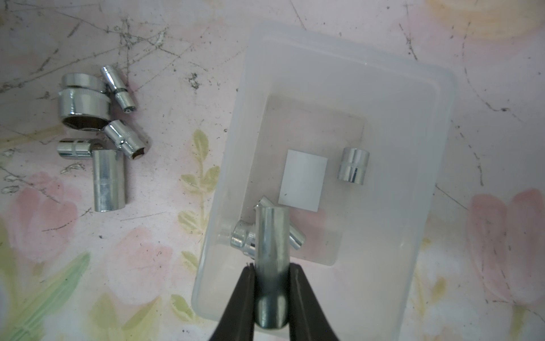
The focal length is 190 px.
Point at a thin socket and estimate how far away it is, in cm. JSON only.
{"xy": [271, 217], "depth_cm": 8.9}
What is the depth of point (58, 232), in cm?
16.8
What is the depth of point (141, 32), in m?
0.166
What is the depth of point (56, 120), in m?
0.167
